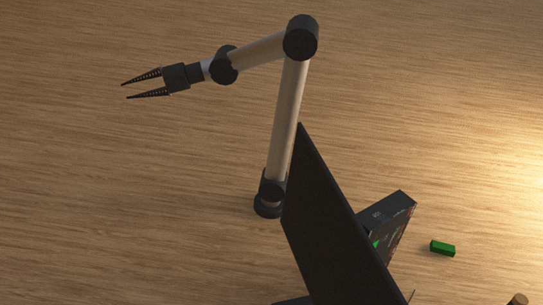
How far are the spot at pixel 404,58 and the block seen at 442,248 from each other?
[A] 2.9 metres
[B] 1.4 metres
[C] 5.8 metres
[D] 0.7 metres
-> [B]
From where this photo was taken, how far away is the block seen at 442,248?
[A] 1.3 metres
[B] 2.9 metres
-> [A]
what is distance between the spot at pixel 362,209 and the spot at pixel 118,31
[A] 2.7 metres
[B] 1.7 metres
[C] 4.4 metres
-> [B]
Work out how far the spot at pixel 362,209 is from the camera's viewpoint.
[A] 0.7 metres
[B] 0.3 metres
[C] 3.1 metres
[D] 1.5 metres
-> [D]
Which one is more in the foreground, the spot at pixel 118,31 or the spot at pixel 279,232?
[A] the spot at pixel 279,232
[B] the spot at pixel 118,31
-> [A]
